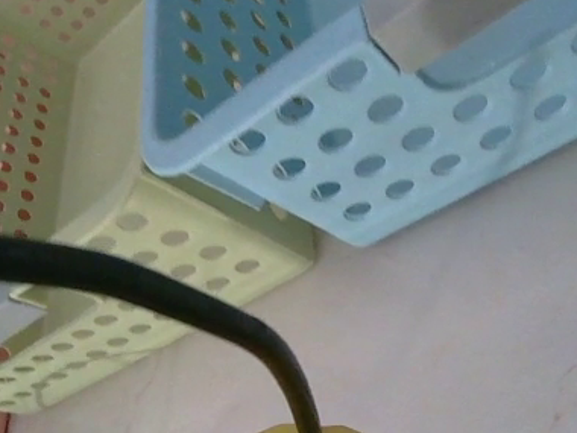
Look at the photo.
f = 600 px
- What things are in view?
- Two perforated baskets, a cable, a pale surface and part of something yellow.
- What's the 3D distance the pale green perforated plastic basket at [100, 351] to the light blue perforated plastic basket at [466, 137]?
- 168 mm
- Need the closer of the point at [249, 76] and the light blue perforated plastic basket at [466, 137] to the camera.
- The light blue perforated plastic basket at [466, 137]
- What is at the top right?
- It is a plastic basket with rows of holes in its sides.
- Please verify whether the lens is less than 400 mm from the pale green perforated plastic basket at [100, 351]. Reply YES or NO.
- YES
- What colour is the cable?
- Black.
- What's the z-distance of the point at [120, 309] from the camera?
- 211 mm
